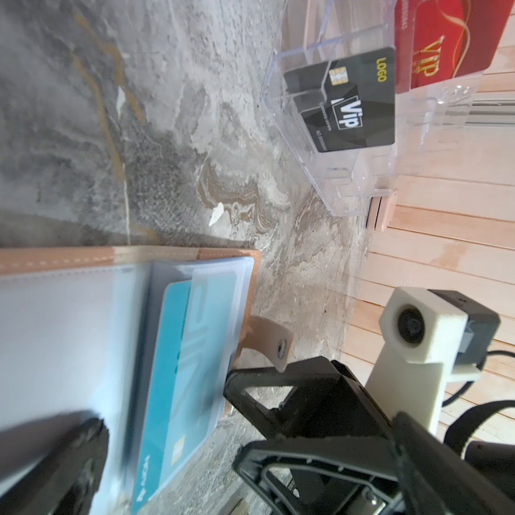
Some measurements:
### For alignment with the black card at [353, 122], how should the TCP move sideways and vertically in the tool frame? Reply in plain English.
To center the black card on the tool axis, the gripper moves 7cm to the right and 8cm up.

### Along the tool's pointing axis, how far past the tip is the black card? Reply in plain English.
In the gripper's forward direction, the gap from the tips to the black card measures 14cm.

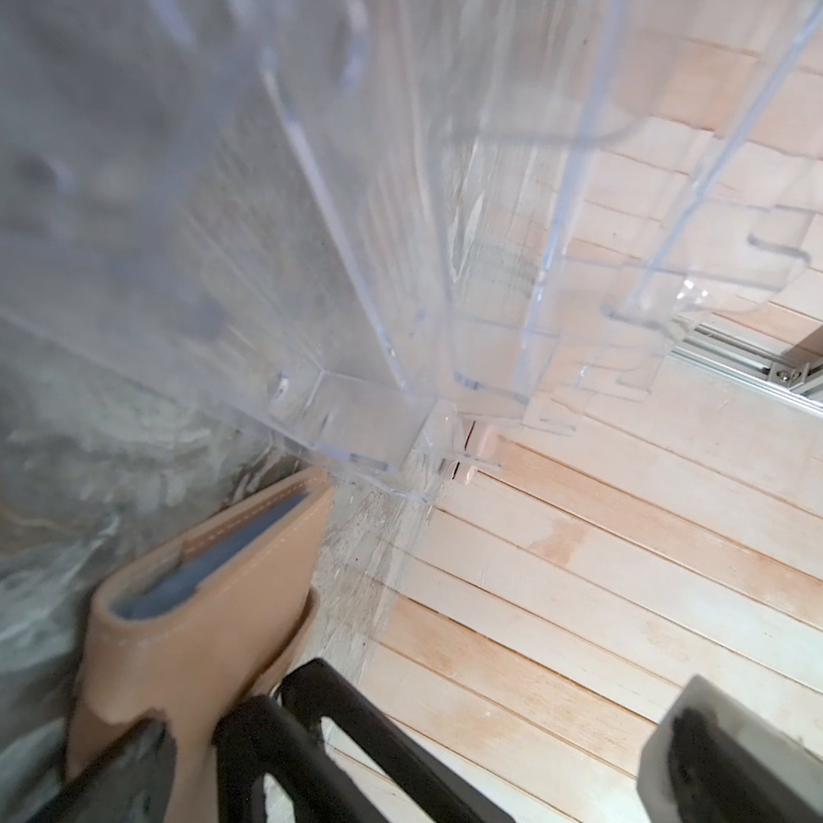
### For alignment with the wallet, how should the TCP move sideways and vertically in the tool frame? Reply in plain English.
To center the wallet on the tool axis, the gripper moves 4cm to the left and 2cm up.

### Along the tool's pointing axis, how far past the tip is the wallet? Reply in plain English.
In the gripper's forward direction, the gap from the tips to the wallet measures 1cm.

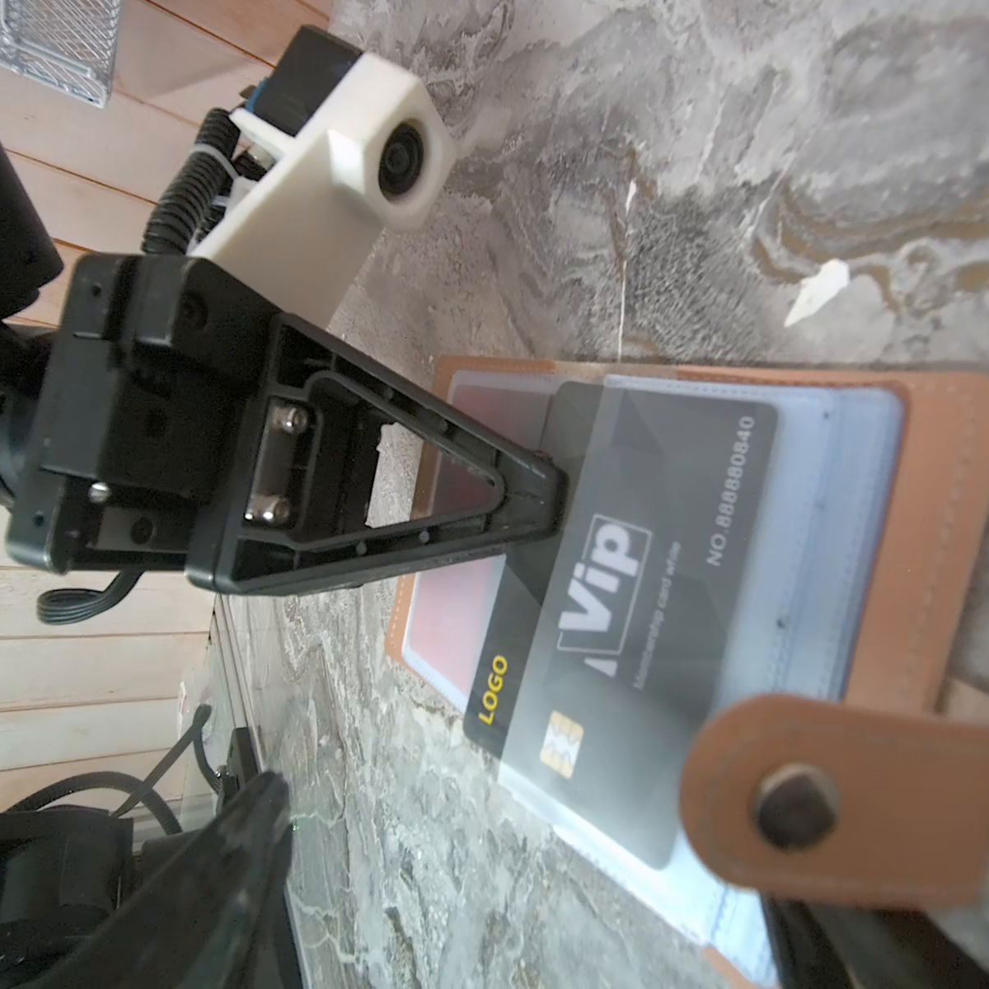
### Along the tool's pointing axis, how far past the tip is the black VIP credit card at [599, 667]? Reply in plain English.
In the gripper's forward direction, the gap from the tips to the black VIP credit card at [599, 667] measures 3cm.

